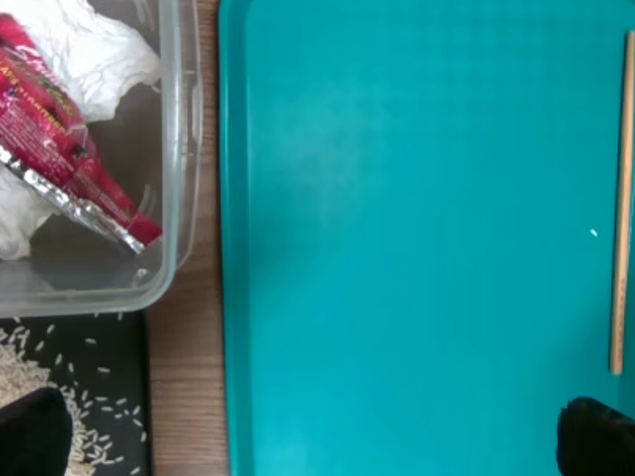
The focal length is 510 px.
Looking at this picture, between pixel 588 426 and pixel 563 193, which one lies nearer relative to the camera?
pixel 588 426

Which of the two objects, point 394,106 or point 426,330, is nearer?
point 394,106

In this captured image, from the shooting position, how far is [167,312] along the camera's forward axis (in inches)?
12.34

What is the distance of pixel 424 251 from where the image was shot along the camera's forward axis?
33.6cm

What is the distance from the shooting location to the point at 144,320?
311mm

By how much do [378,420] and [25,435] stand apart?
29.5 cm

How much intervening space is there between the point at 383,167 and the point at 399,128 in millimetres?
26

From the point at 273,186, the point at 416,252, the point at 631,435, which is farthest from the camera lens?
the point at 416,252

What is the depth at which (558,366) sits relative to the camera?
0.37 meters

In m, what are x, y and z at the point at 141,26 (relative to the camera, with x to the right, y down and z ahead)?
(-0.096, -0.116, 0.277)

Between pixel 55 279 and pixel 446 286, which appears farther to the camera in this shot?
pixel 446 286

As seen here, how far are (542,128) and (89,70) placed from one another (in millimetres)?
278

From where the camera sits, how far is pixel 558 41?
0.33 m

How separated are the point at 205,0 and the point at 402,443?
0.31 metres

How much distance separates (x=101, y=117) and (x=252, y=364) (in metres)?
0.17

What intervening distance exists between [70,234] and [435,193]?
0.22 meters

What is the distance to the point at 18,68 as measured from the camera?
24.6cm

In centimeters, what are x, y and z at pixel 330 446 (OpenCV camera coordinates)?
(0.8, 14.0, 34.4)

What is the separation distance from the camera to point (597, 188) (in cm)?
35.2

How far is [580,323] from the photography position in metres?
0.37

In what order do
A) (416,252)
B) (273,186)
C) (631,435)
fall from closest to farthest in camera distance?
(631,435) → (273,186) → (416,252)

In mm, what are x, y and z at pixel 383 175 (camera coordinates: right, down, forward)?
(42, -39, 323)

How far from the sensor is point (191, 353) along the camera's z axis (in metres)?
0.32
